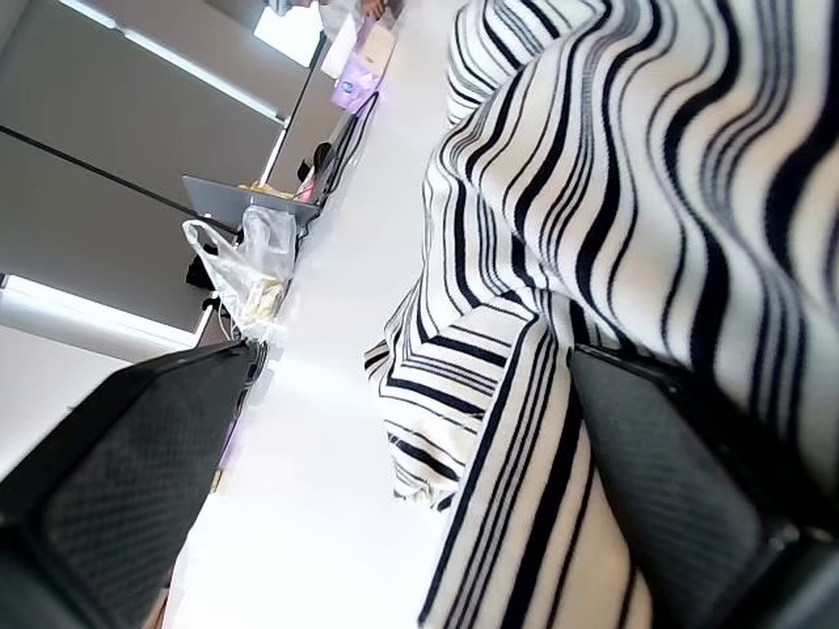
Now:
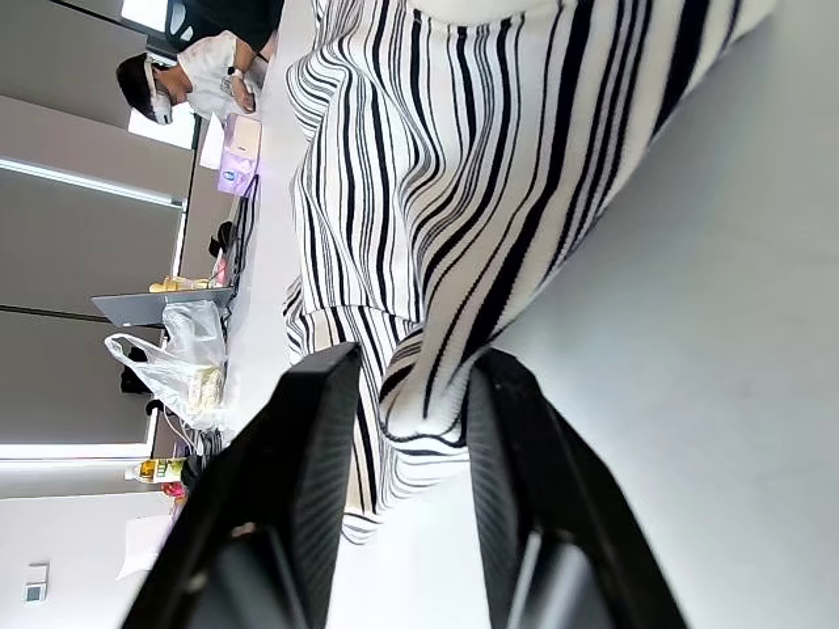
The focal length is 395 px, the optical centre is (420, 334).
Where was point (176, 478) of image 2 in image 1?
hidden
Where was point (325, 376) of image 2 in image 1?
on the gripper
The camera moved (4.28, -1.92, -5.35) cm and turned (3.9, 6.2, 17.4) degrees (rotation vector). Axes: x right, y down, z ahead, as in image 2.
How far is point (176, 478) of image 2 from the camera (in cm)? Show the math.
Match in image 1: hidden, so can't triangulate
Depth by eye ≈ 99.5 cm
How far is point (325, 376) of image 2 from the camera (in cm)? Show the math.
Match in image 1: it moves with the camera, so can't triangulate
Depth by eye ≈ 7.4 cm
